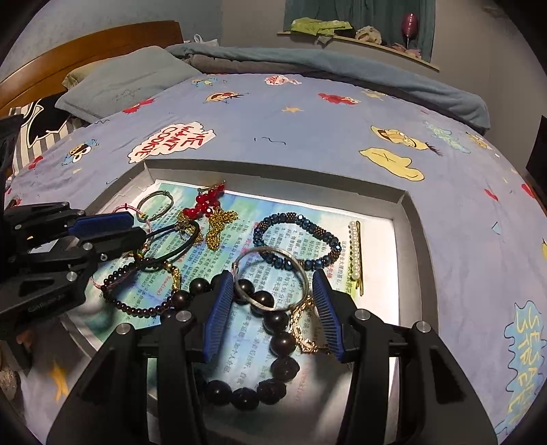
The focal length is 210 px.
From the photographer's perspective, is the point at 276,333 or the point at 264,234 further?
the point at 264,234

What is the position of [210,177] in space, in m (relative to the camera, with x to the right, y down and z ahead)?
(-0.063, -0.049, 0.209)

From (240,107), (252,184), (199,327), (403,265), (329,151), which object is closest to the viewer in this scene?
(199,327)

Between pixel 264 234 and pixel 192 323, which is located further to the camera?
pixel 264 234

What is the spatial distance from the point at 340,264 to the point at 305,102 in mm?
480

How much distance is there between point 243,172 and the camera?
0.636 feet

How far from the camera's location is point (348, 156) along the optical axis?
262mm

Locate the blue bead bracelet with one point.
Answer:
(297, 239)

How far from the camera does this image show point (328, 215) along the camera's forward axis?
17.9 cm

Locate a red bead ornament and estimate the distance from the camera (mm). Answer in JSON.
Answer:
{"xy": [204, 202], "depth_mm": 192}

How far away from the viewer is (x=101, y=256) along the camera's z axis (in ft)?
0.33

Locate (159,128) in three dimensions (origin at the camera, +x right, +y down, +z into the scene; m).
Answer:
(-0.243, -0.210, 0.377)

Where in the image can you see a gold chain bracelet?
(303, 328)

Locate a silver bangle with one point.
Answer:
(270, 277)

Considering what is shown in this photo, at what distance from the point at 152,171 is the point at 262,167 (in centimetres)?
14.7

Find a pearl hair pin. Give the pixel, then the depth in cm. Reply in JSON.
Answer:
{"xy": [355, 250], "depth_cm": 15.2}

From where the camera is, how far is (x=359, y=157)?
0.26 metres

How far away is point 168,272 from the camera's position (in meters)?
0.15

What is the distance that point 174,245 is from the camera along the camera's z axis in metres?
0.17

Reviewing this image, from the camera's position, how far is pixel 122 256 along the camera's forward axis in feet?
0.50

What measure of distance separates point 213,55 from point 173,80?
1.020 feet

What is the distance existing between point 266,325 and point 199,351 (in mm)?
56

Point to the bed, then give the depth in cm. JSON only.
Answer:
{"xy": [307, 137], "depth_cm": 30.9}
